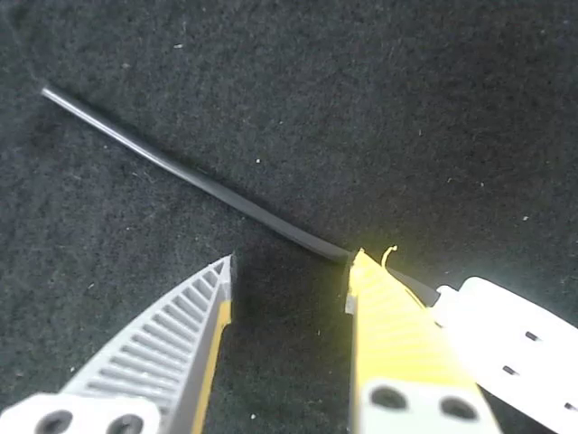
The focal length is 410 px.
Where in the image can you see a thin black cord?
(181,166)

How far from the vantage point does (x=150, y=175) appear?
0.124 meters

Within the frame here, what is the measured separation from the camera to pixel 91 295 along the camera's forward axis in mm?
125

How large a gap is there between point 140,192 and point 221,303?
4.5 cm

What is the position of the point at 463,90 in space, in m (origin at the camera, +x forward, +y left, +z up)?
(0.129, -0.058, 0.038)

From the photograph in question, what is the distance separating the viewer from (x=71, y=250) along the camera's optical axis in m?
0.124

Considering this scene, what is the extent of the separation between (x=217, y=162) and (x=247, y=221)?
0.067 ft

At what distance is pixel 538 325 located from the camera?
0.118 meters

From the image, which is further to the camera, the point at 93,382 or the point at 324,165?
the point at 324,165

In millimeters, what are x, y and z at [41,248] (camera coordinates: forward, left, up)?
(123, 70, -11)

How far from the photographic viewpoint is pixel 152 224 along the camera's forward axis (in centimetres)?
12.5

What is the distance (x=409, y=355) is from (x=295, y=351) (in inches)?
2.19

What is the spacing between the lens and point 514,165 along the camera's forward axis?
0.133 m

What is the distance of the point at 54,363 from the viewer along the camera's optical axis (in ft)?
0.414

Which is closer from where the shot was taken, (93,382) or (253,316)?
(93,382)

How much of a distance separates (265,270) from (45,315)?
0.068 m

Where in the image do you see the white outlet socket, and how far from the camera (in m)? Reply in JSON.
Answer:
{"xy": [515, 347], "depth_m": 0.118}

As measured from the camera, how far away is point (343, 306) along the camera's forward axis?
0.429 ft
